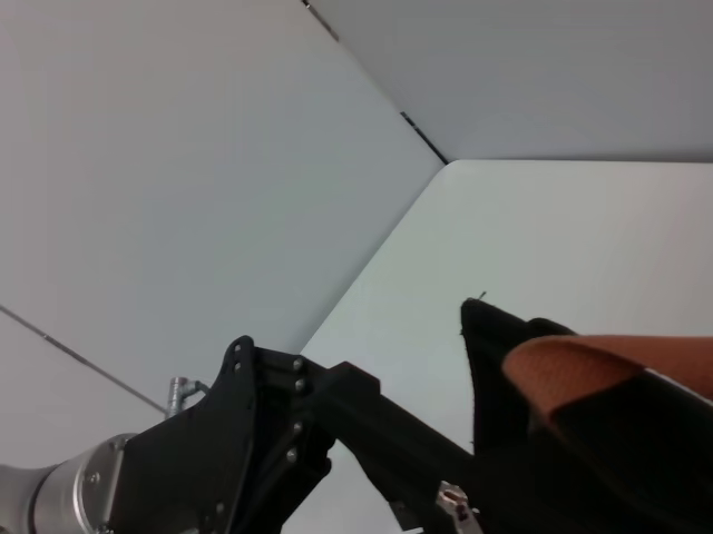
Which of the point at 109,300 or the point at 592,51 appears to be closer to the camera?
the point at 592,51

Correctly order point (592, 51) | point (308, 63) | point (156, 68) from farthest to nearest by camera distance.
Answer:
point (308, 63)
point (156, 68)
point (592, 51)

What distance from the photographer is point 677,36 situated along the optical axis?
42.3 cm

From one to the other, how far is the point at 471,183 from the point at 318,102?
184mm

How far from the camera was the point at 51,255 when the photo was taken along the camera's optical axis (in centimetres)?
58.5

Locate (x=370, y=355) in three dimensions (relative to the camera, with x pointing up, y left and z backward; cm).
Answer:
(-8.4, -0.6, -65.0)

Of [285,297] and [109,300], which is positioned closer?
[109,300]

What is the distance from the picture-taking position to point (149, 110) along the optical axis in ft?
1.99

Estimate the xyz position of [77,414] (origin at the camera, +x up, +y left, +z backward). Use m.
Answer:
(-0.133, 0.262, -0.621)

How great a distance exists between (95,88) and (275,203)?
19.8cm

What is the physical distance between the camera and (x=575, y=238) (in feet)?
1.81

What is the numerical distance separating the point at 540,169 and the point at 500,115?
0.218 feet

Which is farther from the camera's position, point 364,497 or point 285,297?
point 285,297

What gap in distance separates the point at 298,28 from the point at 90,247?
28.9 centimetres

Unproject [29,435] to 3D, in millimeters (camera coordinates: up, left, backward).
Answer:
(-147, 296, -602)

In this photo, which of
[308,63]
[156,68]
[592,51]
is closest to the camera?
[592,51]

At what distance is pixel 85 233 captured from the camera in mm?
596

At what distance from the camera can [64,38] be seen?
559 mm

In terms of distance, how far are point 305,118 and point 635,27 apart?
0.35 meters

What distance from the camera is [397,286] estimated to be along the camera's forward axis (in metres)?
0.70

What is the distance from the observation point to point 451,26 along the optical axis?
0.56 m

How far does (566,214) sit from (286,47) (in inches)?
12.39

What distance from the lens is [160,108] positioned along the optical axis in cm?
61.2
